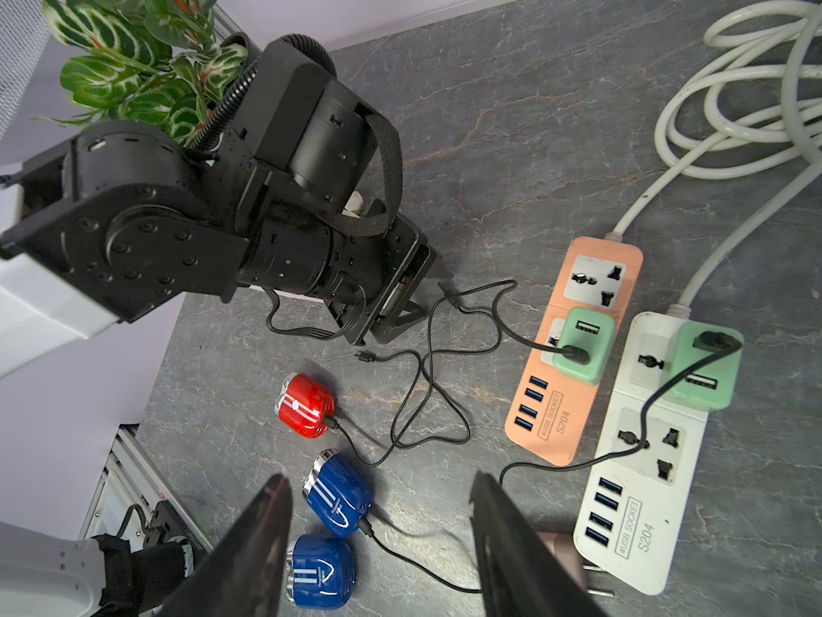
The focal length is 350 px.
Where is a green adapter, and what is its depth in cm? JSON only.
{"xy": [588, 328], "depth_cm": 23.1}
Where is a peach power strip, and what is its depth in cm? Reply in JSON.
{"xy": [602, 264], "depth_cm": 25.7}
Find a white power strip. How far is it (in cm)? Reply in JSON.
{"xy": [626, 532], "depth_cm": 21.5}
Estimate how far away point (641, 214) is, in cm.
27.8
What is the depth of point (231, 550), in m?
0.07
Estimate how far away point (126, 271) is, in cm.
14.1
